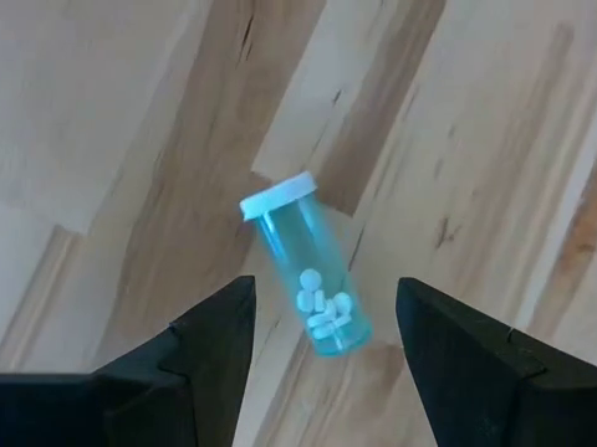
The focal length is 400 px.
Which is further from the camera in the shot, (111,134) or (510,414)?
(111,134)

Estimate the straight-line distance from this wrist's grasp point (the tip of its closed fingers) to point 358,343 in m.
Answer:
0.05

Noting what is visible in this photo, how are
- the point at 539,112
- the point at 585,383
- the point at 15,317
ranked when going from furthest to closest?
the point at 539,112, the point at 15,317, the point at 585,383

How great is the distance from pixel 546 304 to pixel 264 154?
139 millimetres

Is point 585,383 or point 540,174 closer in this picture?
point 585,383

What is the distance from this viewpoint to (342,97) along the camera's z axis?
0.16m

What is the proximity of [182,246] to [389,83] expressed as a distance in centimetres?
10.6

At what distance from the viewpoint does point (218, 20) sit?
0.513 ft

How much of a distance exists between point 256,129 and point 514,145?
110 mm

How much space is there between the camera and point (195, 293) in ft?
0.52

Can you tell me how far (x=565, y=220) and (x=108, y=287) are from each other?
0.635 feet

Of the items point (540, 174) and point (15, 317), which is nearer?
point (15, 317)

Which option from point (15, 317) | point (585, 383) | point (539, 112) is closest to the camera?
point (585, 383)

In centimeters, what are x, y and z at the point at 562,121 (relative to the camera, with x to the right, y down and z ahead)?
(11.6, -4.5, 17.5)

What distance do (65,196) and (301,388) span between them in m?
0.12

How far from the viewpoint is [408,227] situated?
0.17 meters

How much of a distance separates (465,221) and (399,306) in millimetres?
80

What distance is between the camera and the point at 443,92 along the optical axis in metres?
0.17

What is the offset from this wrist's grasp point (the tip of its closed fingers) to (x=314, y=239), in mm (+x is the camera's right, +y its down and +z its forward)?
(-4, -14, 42)

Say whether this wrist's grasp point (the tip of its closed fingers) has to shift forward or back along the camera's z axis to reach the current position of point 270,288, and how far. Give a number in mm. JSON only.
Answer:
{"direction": "forward", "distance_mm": 51}

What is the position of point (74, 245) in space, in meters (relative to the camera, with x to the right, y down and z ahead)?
(-0.085, 0.008, 0.151)

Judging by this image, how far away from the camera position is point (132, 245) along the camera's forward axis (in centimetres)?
15.4

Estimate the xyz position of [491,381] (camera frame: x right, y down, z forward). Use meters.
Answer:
(0.032, 0.026, 0.067)

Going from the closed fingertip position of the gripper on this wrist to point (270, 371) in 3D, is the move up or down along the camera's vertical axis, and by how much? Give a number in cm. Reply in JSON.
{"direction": "down", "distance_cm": 4.0}

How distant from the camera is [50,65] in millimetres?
149

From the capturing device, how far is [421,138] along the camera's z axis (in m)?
0.17

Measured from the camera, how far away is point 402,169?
16.7 centimetres
